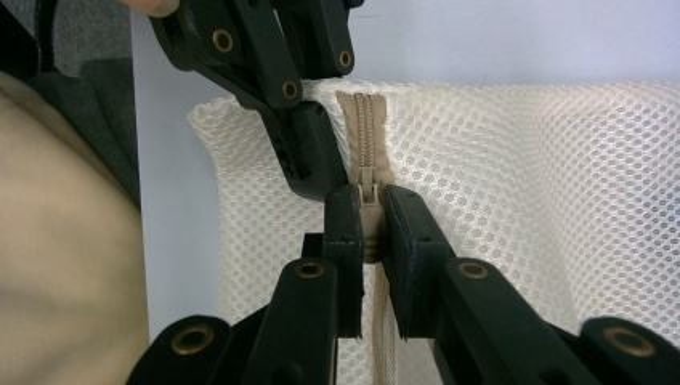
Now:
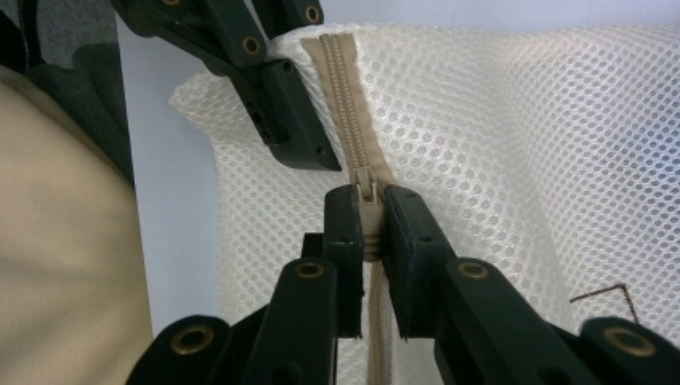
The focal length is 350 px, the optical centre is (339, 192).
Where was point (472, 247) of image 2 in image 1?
hidden
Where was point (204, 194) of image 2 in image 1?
[219, 235]
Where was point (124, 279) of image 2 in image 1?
[133, 311]
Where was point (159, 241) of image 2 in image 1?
[172, 283]
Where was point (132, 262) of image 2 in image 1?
[142, 292]
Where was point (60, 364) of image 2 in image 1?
out of view
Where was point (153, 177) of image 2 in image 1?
[166, 215]
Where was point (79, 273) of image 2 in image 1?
[88, 305]
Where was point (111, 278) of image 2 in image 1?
[120, 310]
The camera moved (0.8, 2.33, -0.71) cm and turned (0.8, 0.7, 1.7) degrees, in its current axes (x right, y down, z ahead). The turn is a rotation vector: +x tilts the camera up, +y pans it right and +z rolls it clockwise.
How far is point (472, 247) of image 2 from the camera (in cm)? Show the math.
Same point in image 1: hidden, so can't triangulate
Depth by eye ≈ 9.7 cm
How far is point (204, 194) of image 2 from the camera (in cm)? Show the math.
Same point in image 1: (219, 235)
Lens distortion: small
Without the rotation = (219, 235) rotated by (-0.8, -0.7, -1.7) degrees = (215, 244)
Disparity in y = 244 - 194 = 50 px
Pixels from centre = 244 - 192 = 52 px
Depth = (focal length * move down - pixels from centre * move ahead) / disparity = (350 * 2.33 - 52 * (-0.71)) / 50 = (815.5 - (-36.92)) / 50 = 852.42 / 50 = 17.0 cm
